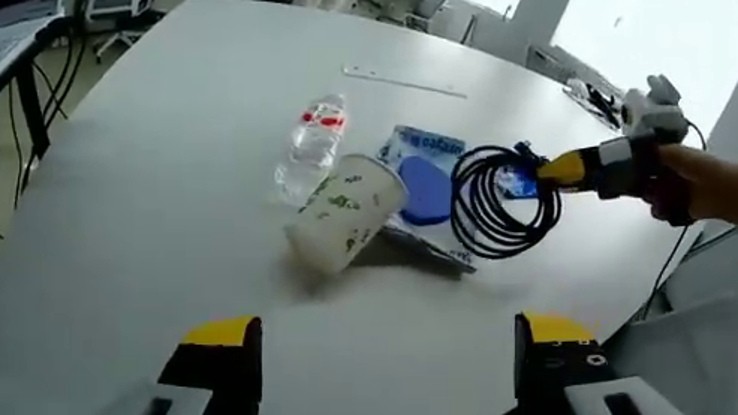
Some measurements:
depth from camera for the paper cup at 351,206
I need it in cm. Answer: Roughly 22.5cm
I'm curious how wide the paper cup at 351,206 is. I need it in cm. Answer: Roughly 5.5cm
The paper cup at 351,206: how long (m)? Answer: Roughly 0.096m
